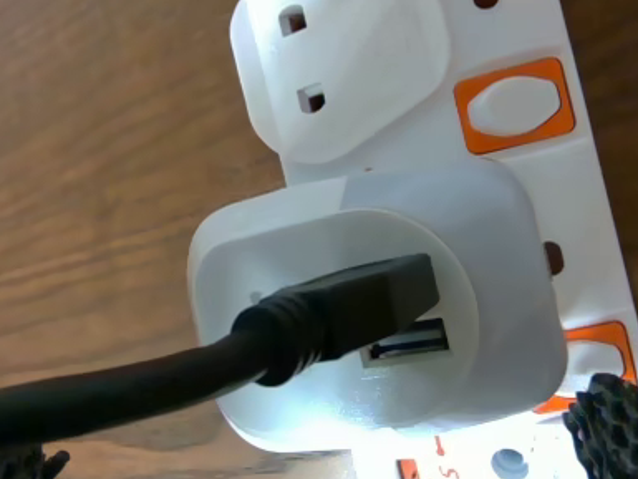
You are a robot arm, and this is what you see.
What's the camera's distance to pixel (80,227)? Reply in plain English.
That's 18.9 cm.

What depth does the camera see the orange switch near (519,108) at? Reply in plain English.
Its depth is about 10.8 cm.

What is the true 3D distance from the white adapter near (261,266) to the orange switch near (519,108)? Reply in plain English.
I'd say 6.0 cm.

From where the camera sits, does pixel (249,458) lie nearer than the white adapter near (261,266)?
Nope

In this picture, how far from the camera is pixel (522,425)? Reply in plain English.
Close to 11.2 cm.

